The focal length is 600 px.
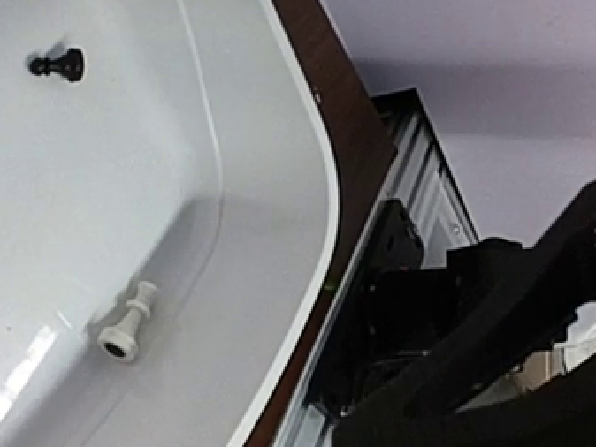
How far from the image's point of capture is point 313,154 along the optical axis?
0.962 feet

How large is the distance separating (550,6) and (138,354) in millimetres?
407

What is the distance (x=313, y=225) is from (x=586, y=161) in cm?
37.5

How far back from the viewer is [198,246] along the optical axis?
1.013 feet

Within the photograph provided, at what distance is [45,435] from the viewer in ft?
0.748

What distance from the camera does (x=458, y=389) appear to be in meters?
0.102

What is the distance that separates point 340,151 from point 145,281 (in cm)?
22.1

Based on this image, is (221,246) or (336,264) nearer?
(221,246)

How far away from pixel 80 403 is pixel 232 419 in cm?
7.1

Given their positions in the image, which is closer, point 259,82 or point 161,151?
point 259,82

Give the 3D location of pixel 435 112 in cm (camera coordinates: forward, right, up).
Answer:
(56.3, 13.4, 10.9)

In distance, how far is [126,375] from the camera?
260 mm

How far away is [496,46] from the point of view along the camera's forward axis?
487mm

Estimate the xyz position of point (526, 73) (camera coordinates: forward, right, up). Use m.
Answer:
(0.494, 0.203, 0.135)

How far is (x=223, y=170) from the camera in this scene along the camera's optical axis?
316mm

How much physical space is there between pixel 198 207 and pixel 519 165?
379 millimetres

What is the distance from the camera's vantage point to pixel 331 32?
1.520ft

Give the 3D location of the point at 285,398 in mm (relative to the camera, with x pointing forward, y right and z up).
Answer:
(371, -9, -112)

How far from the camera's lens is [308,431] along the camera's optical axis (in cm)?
38.4

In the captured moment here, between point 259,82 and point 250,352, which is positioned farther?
point 259,82

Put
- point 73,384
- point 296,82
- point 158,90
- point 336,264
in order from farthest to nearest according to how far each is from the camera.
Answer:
point 336,264 > point 158,90 > point 296,82 > point 73,384

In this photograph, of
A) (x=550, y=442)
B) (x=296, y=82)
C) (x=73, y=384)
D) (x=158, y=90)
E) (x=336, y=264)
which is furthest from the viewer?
(x=336, y=264)

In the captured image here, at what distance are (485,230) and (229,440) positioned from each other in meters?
0.499
